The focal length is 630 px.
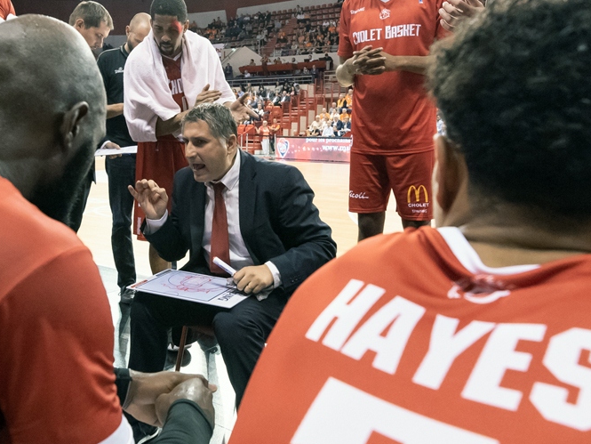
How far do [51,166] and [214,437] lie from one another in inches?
60.3

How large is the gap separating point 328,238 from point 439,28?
1436 mm

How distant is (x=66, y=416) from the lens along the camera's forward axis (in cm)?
83

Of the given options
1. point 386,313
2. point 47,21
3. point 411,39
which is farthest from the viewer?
point 411,39

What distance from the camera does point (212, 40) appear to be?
68.5 feet

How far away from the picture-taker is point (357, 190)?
3484 millimetres

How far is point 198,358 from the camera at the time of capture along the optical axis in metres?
3.15

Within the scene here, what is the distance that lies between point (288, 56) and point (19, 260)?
65.6 feet

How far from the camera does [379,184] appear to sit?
3.48 m

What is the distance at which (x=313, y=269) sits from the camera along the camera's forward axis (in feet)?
8.06

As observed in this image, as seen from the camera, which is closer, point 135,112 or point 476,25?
point 476,25

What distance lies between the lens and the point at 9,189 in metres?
0.92

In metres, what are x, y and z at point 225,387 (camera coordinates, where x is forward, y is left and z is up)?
(2.85, 0.33, -0.73)

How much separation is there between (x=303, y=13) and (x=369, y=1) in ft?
56.7

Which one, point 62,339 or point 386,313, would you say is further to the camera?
point 62,339

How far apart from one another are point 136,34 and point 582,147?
4167 millimetres

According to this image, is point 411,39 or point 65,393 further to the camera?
point 411,39

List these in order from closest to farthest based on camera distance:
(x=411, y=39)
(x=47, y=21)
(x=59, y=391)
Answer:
(x=59, y=391)
(x=47, y=21)
(x=411, y=39)

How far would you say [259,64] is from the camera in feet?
66.6

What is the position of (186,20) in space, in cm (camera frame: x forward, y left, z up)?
(335, 61, 112)

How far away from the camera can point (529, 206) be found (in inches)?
29.9

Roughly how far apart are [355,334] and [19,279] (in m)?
0.44

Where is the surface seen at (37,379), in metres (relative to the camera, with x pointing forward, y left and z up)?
(0.81, 0.34, -0.21)
